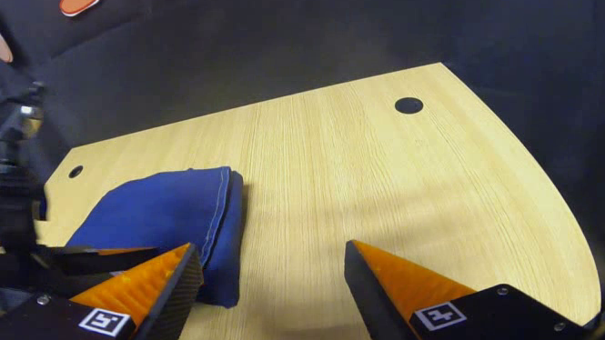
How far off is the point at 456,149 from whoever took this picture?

41.1cm

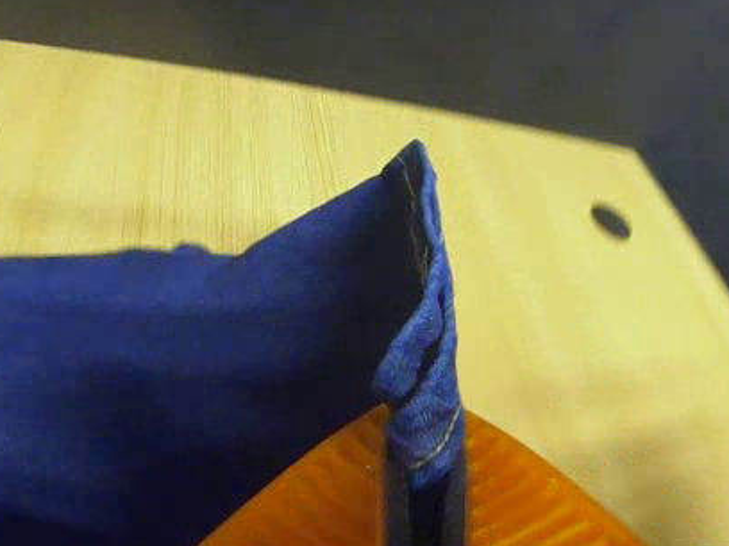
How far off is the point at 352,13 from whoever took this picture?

45.3cm

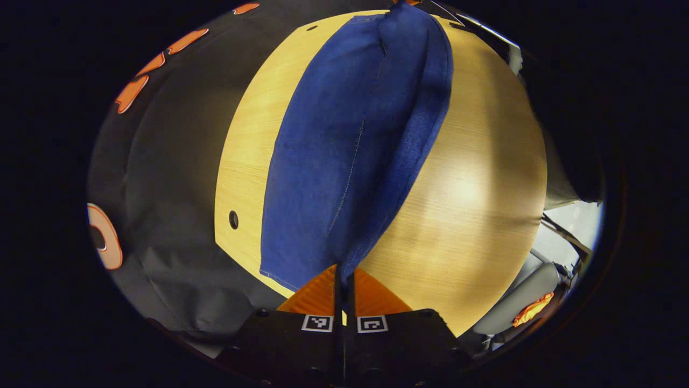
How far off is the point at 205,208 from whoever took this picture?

43.4cm

